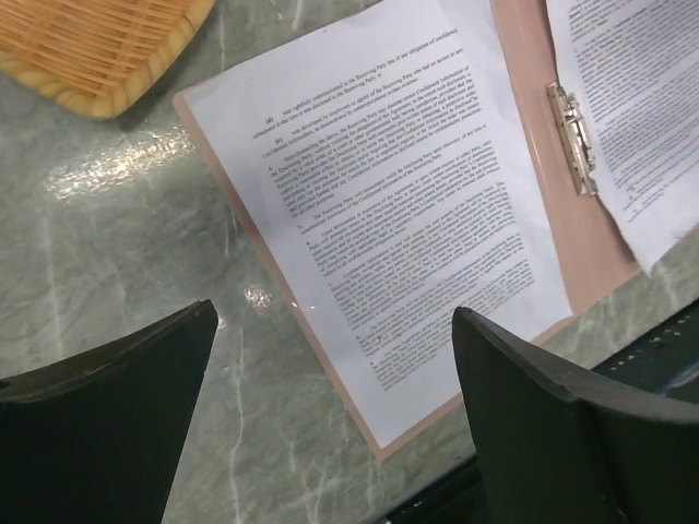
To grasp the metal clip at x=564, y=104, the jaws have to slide right.
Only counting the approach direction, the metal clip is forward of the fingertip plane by 0.244 m.
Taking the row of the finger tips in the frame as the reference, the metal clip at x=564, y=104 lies above it.
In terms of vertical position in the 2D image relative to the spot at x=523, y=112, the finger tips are further down.
